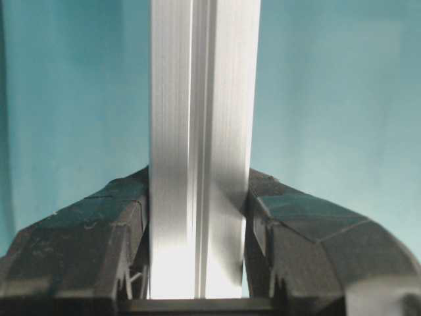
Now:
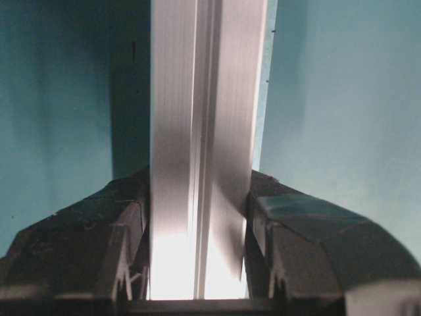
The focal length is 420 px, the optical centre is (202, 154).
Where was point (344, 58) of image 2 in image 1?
[278, 39]
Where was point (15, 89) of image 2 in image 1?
[120, 52]
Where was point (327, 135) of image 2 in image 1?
[272, 78]
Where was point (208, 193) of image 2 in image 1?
moved
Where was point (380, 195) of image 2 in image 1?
[300, 110]
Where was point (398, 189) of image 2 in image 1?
[309, 107]
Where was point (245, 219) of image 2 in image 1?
moved
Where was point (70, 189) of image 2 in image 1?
[143, 104]
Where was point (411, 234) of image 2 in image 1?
[318, 133]
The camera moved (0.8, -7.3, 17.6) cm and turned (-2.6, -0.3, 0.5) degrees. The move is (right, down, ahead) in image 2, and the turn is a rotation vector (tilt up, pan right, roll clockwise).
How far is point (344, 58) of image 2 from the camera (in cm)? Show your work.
Match in image 1: (278, 39)
Lens distortion: small
Corrected for the turn = (278, 39) rotated by (2.6, 0.3, -0.5) degrees = (280, 17)
Shift in x = 280 - 344 = -64 px
Pixels from centre = 280 - 202 = 78 px
Depth = (focal length · move right - pixels from centre · move ahead) / shift = (420 · 0.8 - 78 · 17.6) / (-64) = (336 - 1372.8) / (-64) = -1036.8 / (-64) = 16.2 cm
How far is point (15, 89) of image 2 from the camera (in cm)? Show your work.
Match in image 1: (120, 52)
Lens distortion: small
Corrected for the turn = (120, 52) rotated by (2.6, 0.3, -0.5) degrees = (120, 32)
Shift in x = 120 - 15 = 105 px
Pixels from centre = 120 - 202 = -82 px
Depth = (focal length · move right - pixels from centre · move ahead) / shift = (420 · 0.8 - (-82) · 17.6) / 105 = (336 - (-1443.2)) / 105 = 1779.2 / 105 = 16.9 cm
